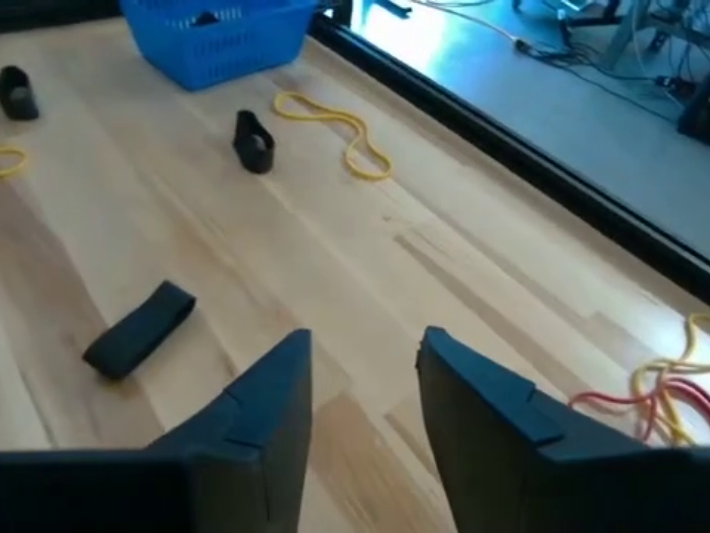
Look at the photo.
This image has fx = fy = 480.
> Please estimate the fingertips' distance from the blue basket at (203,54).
0.362 meters
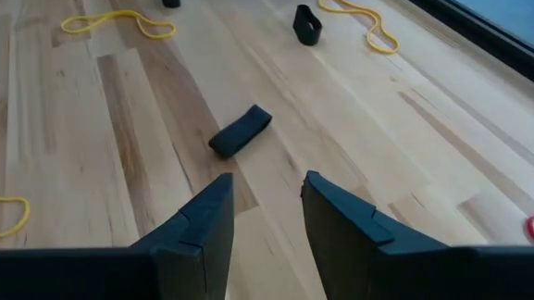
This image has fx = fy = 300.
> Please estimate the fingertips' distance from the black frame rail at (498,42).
0.368 meters
